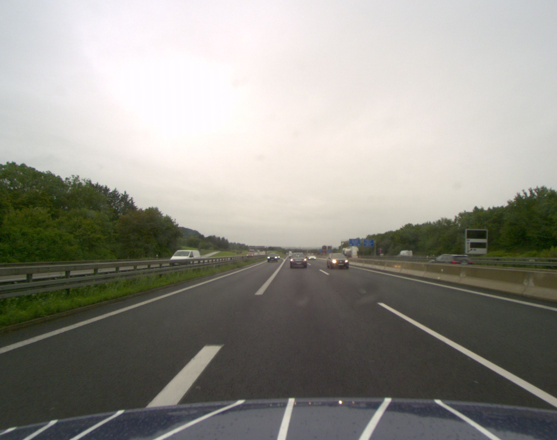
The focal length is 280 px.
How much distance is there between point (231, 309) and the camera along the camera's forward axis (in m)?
8.40

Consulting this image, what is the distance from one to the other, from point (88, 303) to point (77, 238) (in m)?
31.5

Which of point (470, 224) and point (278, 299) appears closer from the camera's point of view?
point (278, 299)

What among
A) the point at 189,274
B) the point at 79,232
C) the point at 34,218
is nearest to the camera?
the point at 189,274

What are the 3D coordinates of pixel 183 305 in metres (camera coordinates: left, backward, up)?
(3.20, -9.54, -2.93)

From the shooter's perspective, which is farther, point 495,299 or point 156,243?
point 156,243

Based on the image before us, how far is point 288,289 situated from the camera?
42.3 ft

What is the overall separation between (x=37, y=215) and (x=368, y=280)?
3483cm

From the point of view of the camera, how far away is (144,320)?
293 inches

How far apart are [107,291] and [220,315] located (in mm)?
5467

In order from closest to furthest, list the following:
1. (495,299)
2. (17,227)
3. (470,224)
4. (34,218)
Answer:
(495,299) < (17,227) < (34,218) < (470,224)

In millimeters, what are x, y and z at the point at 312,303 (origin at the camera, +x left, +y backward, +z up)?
(-1153, -9036, -2764)

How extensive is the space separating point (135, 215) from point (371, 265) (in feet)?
131

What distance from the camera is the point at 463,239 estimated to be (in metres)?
69.7

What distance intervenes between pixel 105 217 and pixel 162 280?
48.7 m

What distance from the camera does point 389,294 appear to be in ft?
33.8

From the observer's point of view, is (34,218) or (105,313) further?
(34,218)

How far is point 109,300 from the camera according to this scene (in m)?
9.89

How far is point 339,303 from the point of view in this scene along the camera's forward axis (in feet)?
29.6

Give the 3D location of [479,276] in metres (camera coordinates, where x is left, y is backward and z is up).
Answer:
(-8.19, -10.97, -2.29)

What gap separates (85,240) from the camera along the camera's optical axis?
35.9 meters

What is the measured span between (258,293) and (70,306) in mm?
6220

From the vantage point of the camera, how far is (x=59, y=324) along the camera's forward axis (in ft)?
24.9
